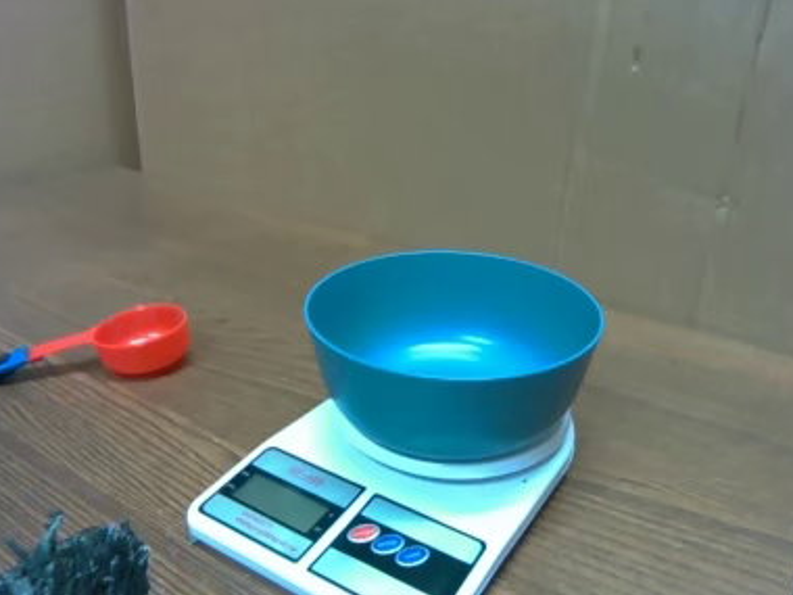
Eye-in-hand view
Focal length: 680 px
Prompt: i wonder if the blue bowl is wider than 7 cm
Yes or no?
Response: Yes

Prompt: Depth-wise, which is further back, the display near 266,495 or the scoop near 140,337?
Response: scoop

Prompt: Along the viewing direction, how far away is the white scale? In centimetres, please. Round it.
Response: 33

